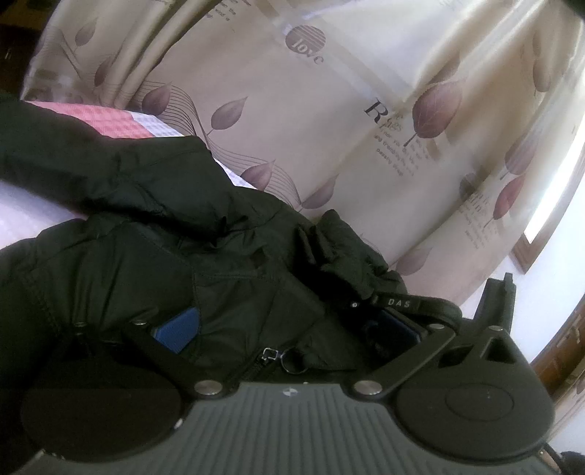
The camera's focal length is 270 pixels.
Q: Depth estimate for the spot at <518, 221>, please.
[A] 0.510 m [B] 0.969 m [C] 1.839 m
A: A
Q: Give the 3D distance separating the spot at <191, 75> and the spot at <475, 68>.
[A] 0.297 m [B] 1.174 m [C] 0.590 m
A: C
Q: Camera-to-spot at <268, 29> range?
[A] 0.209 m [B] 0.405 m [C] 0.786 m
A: B
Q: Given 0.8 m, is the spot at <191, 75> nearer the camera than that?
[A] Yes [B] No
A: A
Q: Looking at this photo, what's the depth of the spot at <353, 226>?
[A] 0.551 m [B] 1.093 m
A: A
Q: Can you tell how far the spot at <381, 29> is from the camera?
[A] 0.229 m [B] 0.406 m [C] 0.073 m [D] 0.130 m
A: B
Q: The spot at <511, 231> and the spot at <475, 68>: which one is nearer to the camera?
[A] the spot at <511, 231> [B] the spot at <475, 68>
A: B
